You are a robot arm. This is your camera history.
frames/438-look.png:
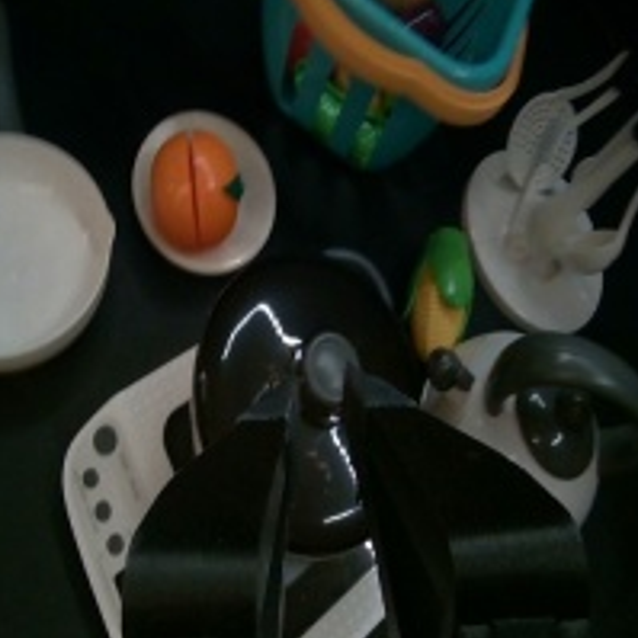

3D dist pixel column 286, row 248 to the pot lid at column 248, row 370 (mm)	159
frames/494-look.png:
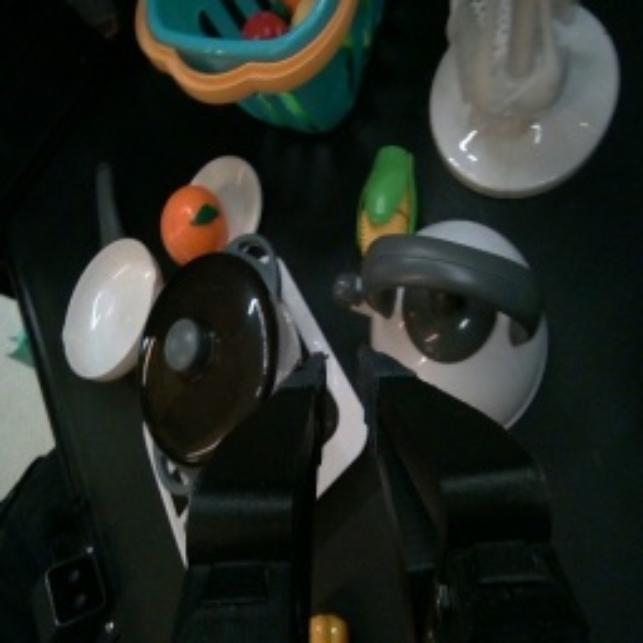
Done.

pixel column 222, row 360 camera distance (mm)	260
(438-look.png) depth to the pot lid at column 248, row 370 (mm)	233
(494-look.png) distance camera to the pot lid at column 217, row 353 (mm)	263
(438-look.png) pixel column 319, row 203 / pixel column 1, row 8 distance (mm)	246
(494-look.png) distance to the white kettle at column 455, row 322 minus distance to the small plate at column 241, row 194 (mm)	-172
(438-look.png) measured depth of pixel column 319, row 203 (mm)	404
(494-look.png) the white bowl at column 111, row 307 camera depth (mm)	438
